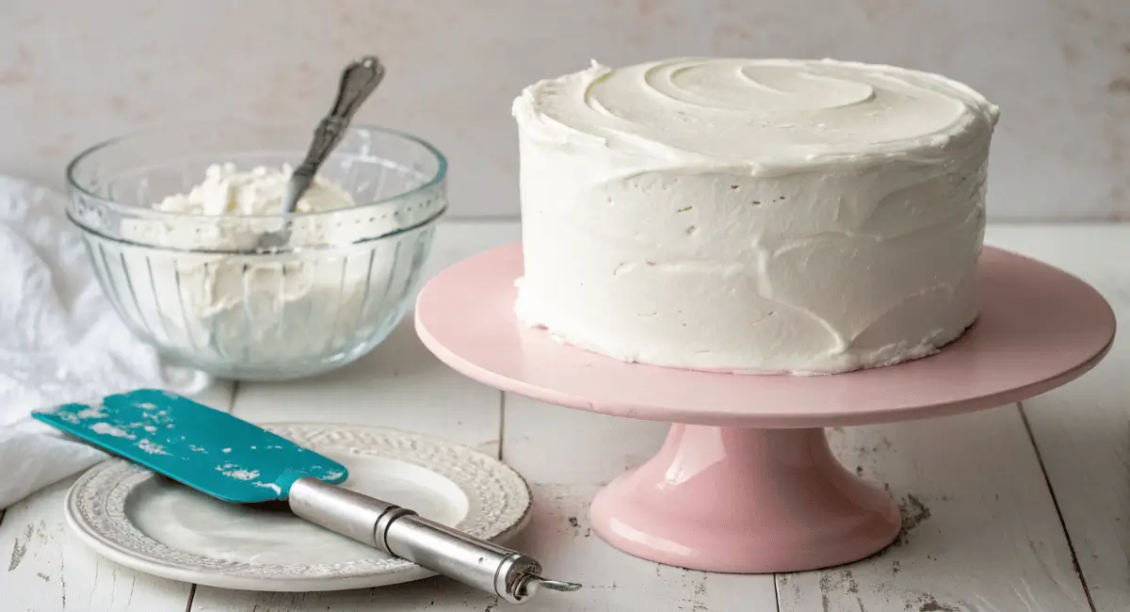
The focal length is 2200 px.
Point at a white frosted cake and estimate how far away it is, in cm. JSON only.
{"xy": [751, 211], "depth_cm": 85.0}
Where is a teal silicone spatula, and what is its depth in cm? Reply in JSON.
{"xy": [290, 480], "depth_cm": 92.4}
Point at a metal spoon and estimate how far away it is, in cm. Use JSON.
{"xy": [327, 136], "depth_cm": 113.1}
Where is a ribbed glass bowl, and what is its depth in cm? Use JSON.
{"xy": [226, 261], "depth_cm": 107.6}
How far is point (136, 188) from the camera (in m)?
1.219
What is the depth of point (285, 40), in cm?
135.1
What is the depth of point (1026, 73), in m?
1.342
